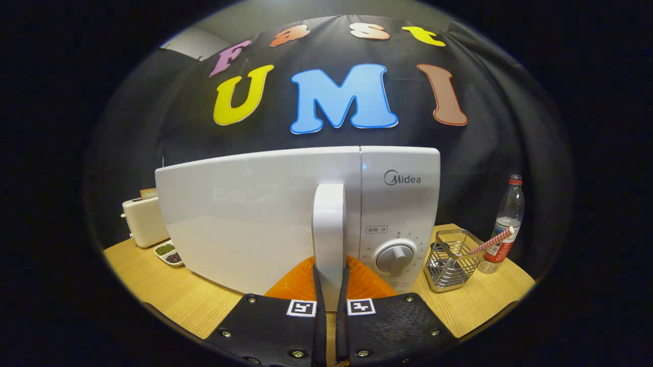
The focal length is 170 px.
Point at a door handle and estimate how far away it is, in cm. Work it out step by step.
Location: (329, 229)
Endpoints: (313, 247), (343, 247)
Size in pixels = 343 - 313 = 30 px
Physical size: about 2.0 cm
Distance = focal length * physical size / size in pixels = 170 * 2.0 / 30 = 11.3 cm
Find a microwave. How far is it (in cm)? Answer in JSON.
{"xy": [301, 214], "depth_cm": 13.0}
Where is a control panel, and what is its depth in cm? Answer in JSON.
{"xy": [400, 224], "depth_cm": 12.8}
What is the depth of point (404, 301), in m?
0.060
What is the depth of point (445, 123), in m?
0.385
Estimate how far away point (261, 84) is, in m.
0.467
